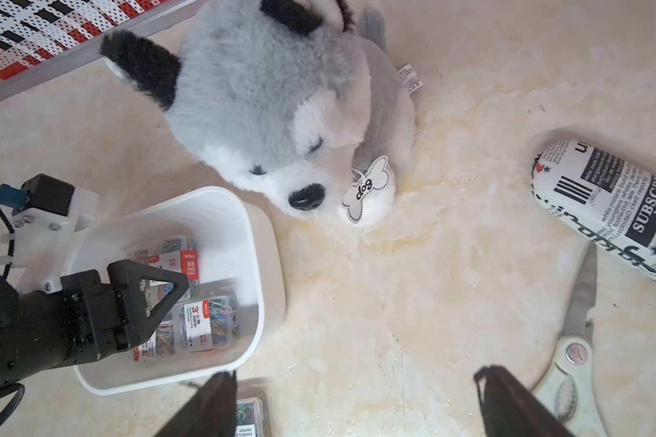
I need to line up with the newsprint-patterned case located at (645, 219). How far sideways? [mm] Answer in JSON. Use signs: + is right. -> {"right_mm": 214}
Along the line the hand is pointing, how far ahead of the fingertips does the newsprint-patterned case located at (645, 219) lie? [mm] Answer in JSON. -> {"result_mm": 156}
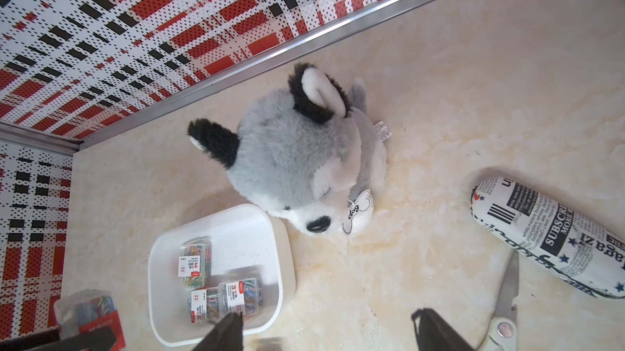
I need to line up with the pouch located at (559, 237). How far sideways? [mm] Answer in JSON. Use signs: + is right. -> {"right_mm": 235}
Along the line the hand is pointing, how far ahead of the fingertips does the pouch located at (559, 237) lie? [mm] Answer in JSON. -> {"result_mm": 136}
